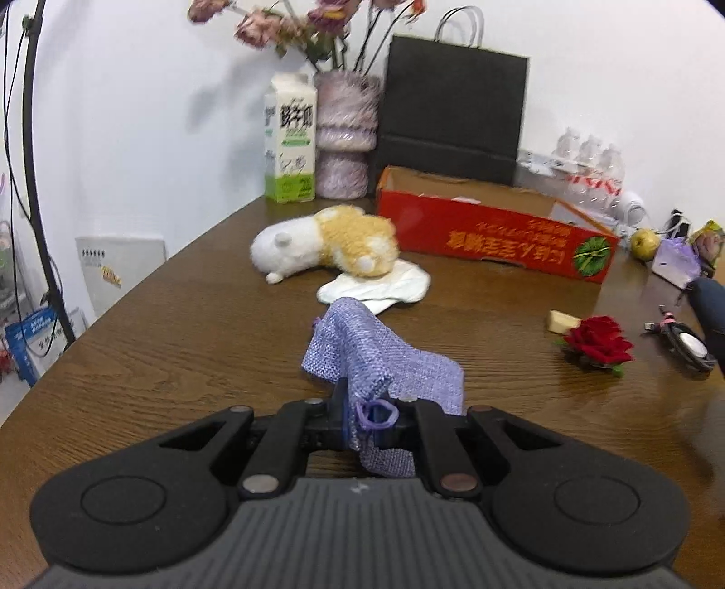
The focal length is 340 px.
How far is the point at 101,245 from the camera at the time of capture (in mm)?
819

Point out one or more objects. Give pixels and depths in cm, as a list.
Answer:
- white cloth (376, 286): 28.3 cm
- bench (181, 354): 20.8 cm
- purple pouch (381, 358): 13.0 cm

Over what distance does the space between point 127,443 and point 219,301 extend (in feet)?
0.50

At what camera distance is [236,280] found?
305mm

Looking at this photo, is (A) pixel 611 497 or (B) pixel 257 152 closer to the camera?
(A) pixel 611 497

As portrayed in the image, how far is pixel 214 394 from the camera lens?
0.18 m

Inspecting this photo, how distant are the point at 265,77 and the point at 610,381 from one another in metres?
0.78

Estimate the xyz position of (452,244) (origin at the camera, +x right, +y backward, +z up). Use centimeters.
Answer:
(10.7, -38.3, 6.7)

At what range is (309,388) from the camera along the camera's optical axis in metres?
0.19

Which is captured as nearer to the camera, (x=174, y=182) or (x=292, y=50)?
(x=292, y=50)

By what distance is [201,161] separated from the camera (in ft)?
2.27

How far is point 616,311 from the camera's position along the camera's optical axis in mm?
315

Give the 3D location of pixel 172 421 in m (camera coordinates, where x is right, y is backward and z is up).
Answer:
(-0.105, -0.159, -0.066)

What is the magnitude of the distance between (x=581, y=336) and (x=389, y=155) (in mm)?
452

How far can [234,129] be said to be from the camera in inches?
25.66

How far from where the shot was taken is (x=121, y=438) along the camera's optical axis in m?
0.14

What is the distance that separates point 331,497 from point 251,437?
3.8 cm

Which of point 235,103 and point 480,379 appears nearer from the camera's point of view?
point 480,379
